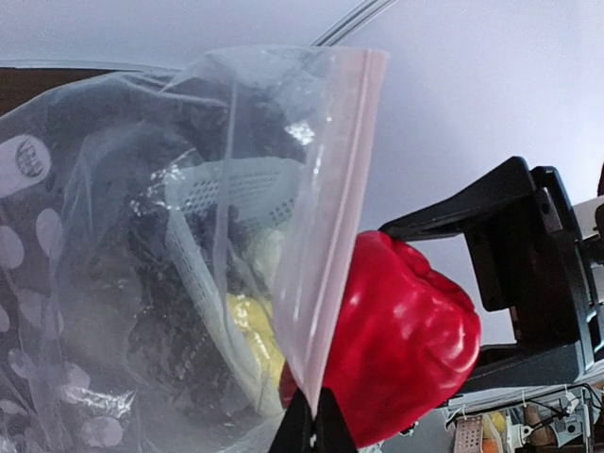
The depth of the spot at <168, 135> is 0.314 m.
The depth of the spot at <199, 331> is 0.261 m.
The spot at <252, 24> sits 0.518 m from the camera.
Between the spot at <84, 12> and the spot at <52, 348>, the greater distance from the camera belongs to the spot at <84, 12>.
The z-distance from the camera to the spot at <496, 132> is 0.554 m.
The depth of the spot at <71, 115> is 0.274 m.
